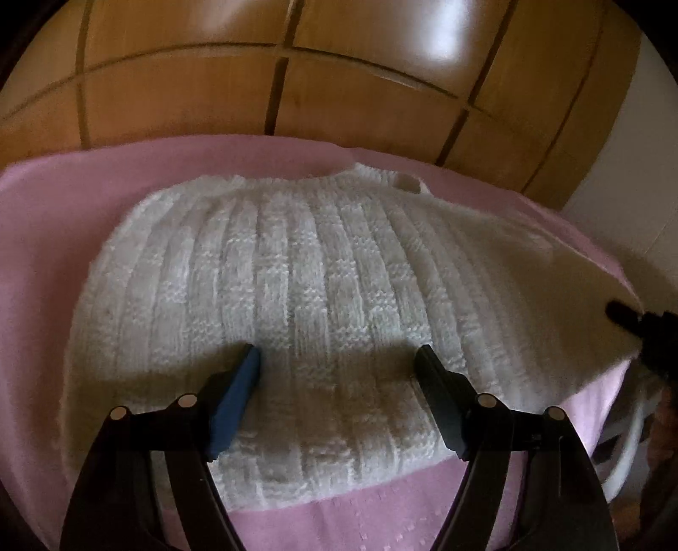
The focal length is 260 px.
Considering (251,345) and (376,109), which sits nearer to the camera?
(251,345)

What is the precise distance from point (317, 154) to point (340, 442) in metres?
0.375

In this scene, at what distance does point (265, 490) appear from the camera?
0.083 m

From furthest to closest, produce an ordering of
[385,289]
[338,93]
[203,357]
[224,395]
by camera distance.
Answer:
[338,93]
[385,289]
[203,357]
[224,395]

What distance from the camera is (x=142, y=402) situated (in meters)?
0.091

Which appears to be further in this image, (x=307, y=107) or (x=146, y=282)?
(x=307, y=107)

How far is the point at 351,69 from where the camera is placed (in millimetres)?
317

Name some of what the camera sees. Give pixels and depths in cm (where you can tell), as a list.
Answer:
- white knitted sweater [322, 297]: 14.9 cm
- glossy wooden panels [382, 85]: 34.8 cm
- pink bed cover [43, 237]

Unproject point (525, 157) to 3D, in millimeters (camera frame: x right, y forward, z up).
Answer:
(517, 516, 344)

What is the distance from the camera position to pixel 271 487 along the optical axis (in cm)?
8.4

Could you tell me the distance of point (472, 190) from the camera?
1.528 feet

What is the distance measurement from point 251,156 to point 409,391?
339 mm

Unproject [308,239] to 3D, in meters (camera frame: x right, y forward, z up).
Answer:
(-0.019, 0.172, 0.029)

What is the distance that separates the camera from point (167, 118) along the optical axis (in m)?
0.292

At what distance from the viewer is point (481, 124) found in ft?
1.412

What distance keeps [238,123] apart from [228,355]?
15.37 inches

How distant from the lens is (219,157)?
298mm

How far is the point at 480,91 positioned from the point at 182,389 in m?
0.633
